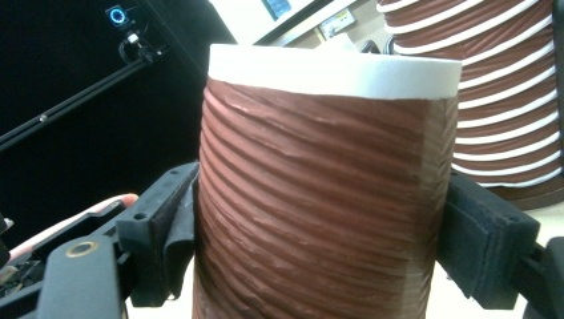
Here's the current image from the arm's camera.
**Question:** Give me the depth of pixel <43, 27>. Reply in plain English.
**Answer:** 45.9 inches from the camera.

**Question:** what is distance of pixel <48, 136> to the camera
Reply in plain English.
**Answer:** 44.9 inches, roughly.

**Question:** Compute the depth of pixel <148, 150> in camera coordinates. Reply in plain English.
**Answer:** I'd estimate 54.7 inches.

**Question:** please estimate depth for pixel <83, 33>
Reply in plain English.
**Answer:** Its depth is about 49.6 inches.

